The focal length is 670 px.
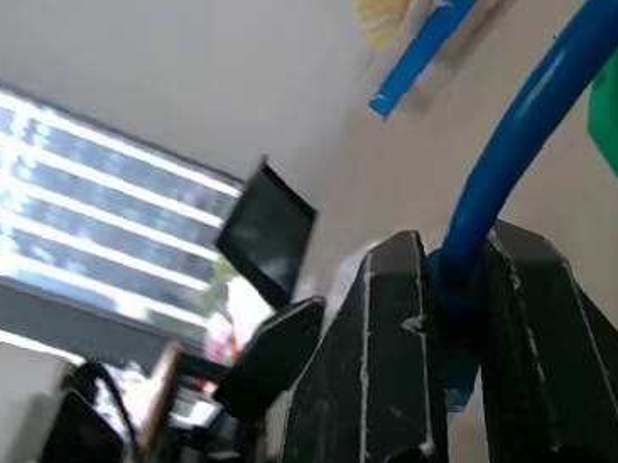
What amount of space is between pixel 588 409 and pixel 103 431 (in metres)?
0.239

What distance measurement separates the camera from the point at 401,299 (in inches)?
2.88

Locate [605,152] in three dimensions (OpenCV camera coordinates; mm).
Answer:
(84, -22, 180)

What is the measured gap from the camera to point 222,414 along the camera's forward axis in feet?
0.955

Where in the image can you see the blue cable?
(598, 22)

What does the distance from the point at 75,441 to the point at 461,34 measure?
44.8 centimetres

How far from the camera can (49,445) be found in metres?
0.246

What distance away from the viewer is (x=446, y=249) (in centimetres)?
8.0

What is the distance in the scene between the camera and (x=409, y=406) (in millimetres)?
61

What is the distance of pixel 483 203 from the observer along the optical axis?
0.241 feet

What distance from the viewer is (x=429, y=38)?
0.531 meters

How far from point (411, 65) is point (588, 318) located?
1.689ft

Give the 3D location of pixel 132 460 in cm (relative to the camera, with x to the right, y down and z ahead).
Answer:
(-6.6, 8.7, 27.1)

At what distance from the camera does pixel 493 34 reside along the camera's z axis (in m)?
0.491
